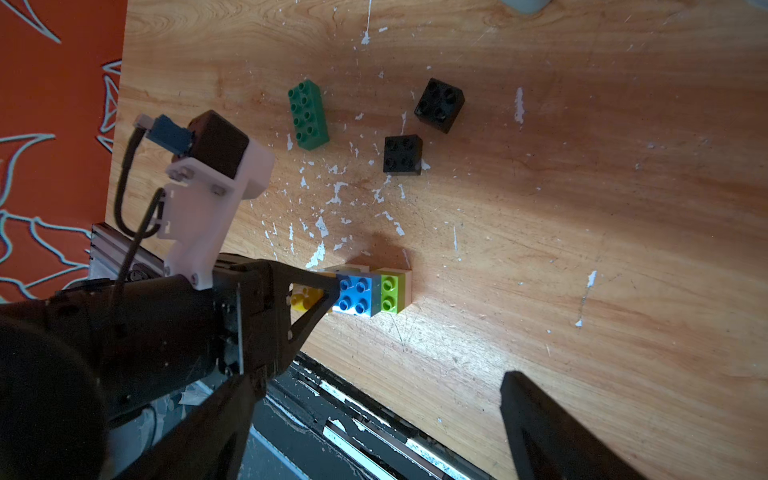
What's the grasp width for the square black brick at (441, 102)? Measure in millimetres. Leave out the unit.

36

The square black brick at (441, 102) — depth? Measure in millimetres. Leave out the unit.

237

